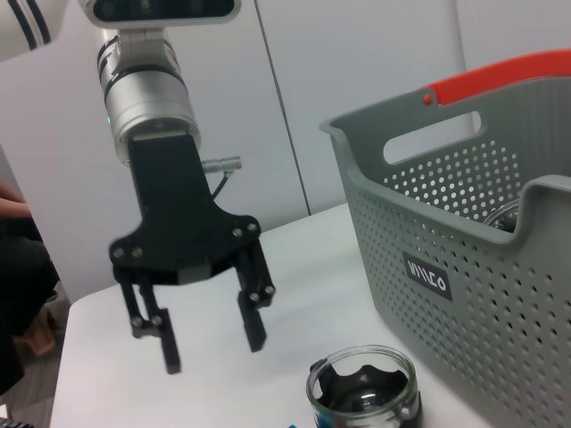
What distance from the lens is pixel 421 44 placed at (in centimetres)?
85.0

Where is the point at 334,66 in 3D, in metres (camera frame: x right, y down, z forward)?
(0.066, -0.230, 0.830)

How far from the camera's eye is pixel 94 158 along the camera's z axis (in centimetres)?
79.9

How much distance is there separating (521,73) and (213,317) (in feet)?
1.396

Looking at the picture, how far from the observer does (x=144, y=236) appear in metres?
0.363

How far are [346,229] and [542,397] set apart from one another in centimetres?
49.2

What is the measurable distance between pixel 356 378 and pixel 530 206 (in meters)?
0.219

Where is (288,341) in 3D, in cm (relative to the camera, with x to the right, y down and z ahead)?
(-0.2, 12.6, 54.6)

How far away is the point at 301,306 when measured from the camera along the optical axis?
0.607 meters

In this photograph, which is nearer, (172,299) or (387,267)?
(387,267)

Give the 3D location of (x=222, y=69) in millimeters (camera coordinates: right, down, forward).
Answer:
(-100, -215, 795)

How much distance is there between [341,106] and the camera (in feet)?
2.794

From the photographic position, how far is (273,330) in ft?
1.879

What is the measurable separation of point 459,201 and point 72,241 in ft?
1.895

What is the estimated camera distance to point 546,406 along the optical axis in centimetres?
29.6

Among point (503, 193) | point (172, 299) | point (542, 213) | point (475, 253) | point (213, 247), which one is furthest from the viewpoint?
point (172, 299)

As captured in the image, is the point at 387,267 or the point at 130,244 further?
the point at 387,267

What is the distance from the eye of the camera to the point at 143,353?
604 millimetres

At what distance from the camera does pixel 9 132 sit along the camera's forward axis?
2.515 feet

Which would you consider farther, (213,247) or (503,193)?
(503,193)

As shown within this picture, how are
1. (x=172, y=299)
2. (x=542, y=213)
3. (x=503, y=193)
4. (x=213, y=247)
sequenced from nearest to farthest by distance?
(x=542, y=213), (x=213, y=247), (x=503, y=193), (x=172, y=299)

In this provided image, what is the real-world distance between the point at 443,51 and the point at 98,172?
56.6cm

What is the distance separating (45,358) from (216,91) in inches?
82.02
